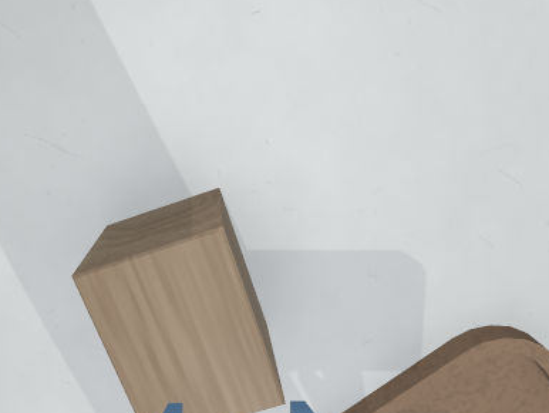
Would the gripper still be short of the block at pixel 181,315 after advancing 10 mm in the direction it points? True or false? True.
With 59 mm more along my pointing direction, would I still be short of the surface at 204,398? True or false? False.
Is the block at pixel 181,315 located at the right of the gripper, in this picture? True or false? False.
